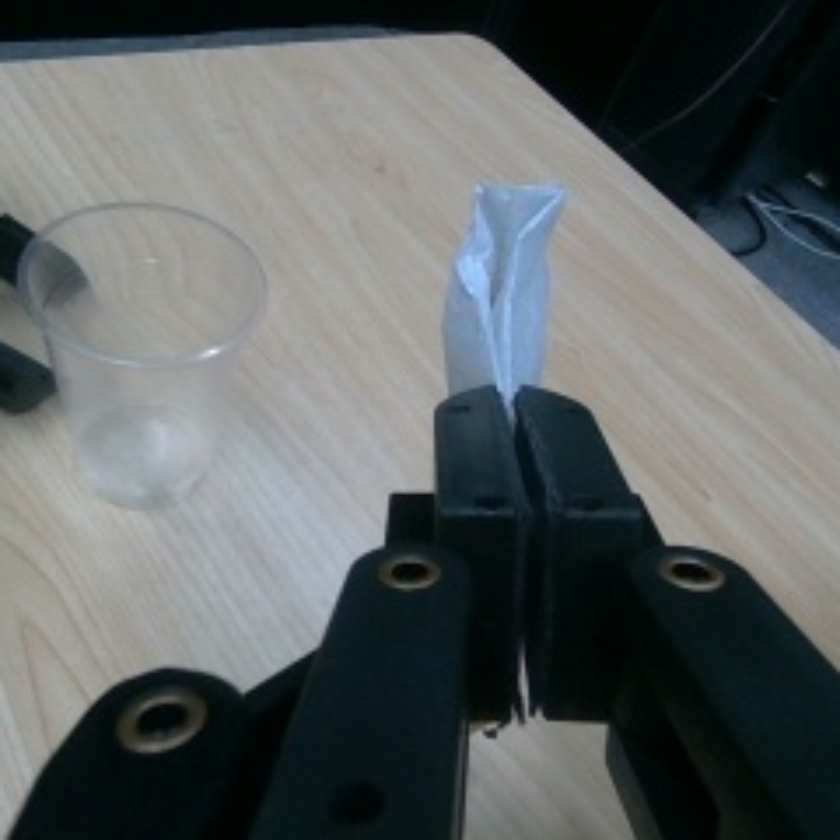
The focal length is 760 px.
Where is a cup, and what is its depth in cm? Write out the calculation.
Pixel: (138, 274)
Edges: (114, 203), (206, 471)
Apparent size = √((206 − 114)² + (471 − 203)²) = 283 px
Real size ≈ 9.7 cm
Depth = focal length × real size / apparent size = 760 × 9.7 / 283 = 26.0 cm
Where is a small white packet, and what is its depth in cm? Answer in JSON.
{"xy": [495, 316], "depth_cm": 12.6}
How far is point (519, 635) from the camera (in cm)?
8.2
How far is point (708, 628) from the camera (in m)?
0.06
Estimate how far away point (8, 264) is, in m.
0.30
